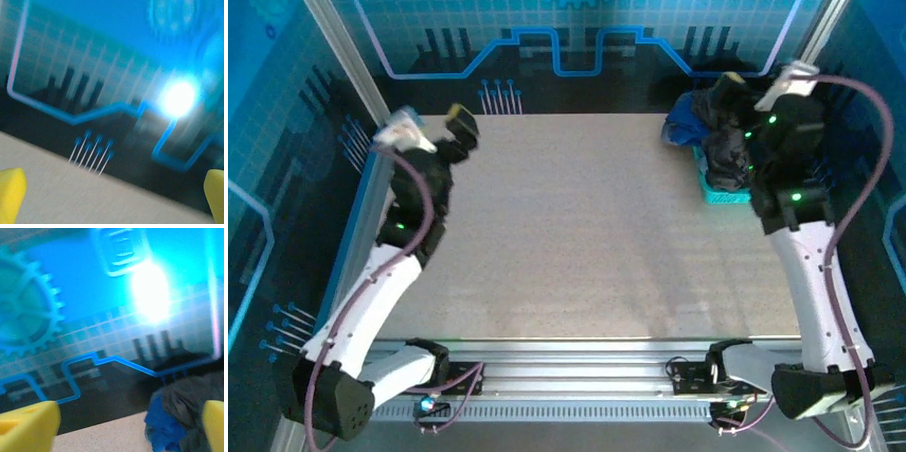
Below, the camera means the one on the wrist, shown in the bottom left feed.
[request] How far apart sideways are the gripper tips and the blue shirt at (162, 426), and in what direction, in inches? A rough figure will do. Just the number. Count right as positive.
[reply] 3
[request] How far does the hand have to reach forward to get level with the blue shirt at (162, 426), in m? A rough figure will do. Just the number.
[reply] 0.24
